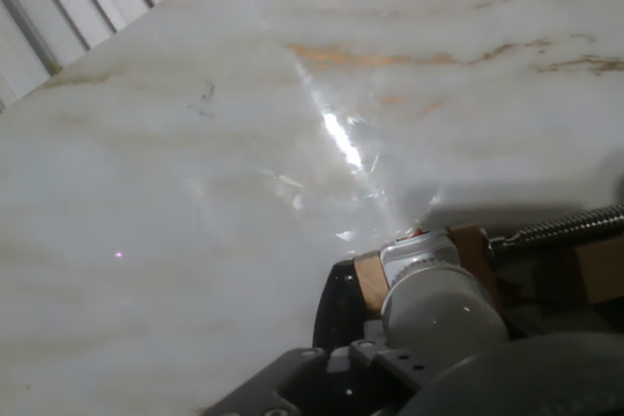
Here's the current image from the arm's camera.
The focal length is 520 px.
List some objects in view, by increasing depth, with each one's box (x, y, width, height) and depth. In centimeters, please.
brown wooden block: [448, 224, 54, 89]; 28.0 cm
brown wooden block: [354, 252, 34, 65]; 28.2 cm

